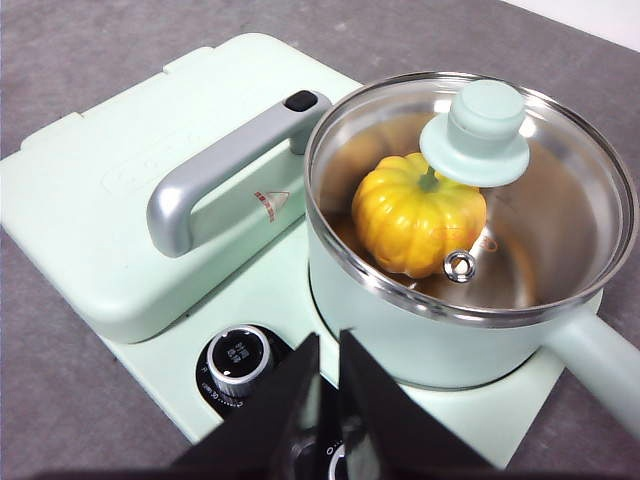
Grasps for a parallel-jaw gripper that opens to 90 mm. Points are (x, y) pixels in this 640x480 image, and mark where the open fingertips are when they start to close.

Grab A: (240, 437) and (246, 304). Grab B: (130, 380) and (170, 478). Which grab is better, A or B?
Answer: A

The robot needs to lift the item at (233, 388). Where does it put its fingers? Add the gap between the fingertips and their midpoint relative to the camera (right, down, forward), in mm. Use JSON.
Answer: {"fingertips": [[238, 310], [247, 430]], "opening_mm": 68, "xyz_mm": [-47, 70, 248]}

